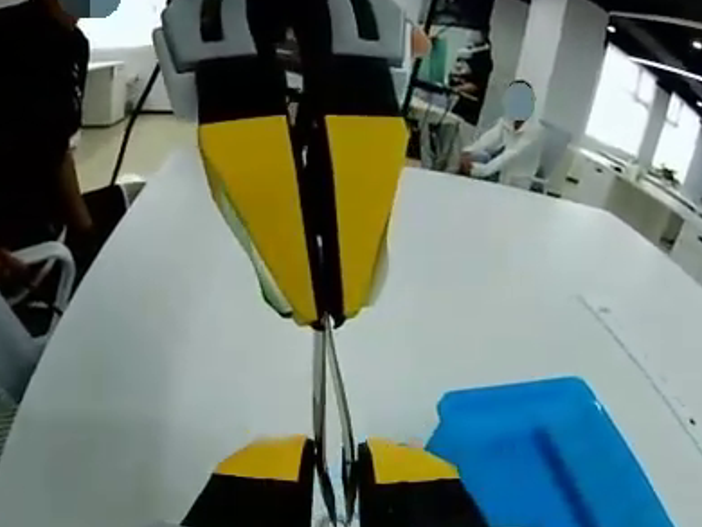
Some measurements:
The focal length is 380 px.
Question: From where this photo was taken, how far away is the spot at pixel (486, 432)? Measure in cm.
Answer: It's roughly 21.9 centimeters from the lens.

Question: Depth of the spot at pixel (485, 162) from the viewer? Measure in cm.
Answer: It's roughly 202.6 centimeters from the lens.

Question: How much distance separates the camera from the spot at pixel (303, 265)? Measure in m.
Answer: About 0.077 meters.

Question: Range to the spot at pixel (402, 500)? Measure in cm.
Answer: That's 7.2 centimeters.

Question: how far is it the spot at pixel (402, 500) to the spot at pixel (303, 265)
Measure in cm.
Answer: roughly 5.7 centimeters

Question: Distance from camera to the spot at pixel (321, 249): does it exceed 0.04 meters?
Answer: Yes.

